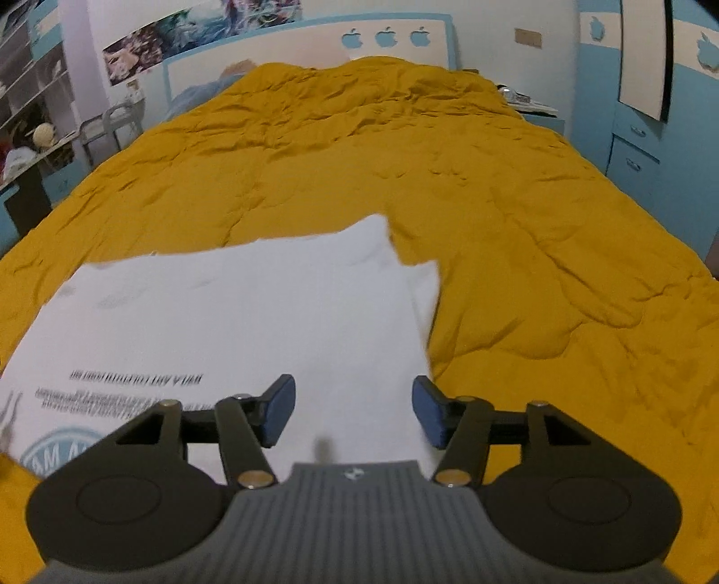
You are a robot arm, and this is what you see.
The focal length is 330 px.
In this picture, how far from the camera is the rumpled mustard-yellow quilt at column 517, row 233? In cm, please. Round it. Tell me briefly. Depth: 34 cm.
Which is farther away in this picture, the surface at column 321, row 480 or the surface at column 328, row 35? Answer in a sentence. It's the surface at column 328, row 35.
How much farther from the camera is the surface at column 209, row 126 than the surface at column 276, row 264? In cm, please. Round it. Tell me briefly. By about 66 cm.
